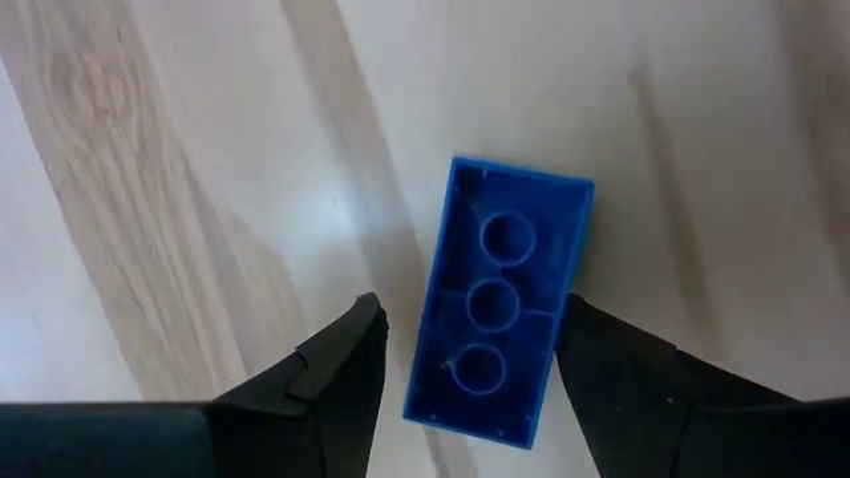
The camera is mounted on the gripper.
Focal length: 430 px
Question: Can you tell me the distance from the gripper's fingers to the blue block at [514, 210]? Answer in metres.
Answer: Roughly 0.031 metres.

